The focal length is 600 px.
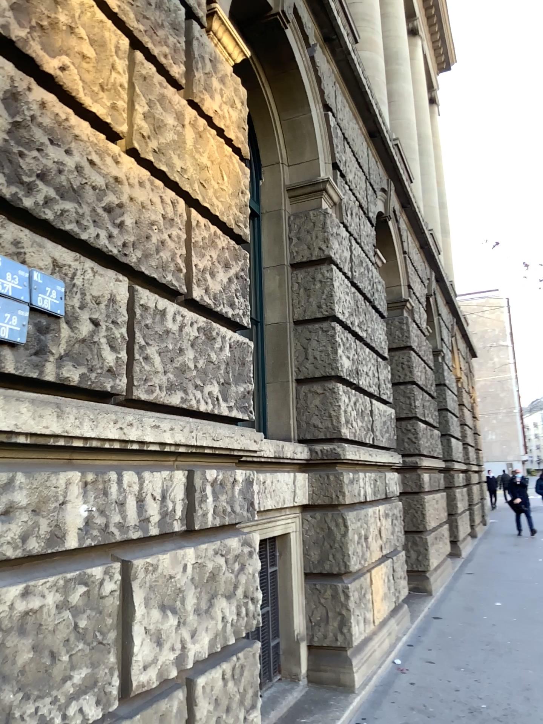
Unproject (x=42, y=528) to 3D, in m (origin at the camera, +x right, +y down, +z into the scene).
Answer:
(-0.66, 0.50, 1.73)

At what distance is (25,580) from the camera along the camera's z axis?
5.46 feet

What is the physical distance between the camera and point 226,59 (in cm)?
337

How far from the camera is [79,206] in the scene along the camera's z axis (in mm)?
2055

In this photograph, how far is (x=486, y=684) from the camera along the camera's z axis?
14.8 ft

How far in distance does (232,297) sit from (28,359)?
1570mm

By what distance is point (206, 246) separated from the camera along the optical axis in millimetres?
2934

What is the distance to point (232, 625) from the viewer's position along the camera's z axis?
2.72 meters

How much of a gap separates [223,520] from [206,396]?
58cm

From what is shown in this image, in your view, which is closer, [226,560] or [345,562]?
[226,560]

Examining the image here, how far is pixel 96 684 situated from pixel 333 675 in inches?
120

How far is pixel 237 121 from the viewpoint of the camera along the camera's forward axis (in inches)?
137

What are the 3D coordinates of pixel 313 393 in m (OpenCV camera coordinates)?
(0.35, 0.31, 4.87)

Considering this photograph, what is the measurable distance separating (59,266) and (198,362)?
939 mm

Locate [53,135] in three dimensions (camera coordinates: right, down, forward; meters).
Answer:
(-0.71, -0.72, 1.97)

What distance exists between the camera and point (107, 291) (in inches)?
84.3

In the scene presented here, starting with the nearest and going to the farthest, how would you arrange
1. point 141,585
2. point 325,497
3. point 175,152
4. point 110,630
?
point 110,630, point 141,585, point 175,152, point 325,497

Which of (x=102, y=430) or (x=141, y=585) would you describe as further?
(x=141, y=585)

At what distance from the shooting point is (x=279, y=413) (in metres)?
4.92

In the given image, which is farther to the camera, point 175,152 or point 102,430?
point 175,152

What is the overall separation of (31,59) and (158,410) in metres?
1.28

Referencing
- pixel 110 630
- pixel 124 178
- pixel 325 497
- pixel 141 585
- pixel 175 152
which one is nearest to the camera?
pixel 110 630

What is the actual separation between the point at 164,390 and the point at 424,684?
12.0ft
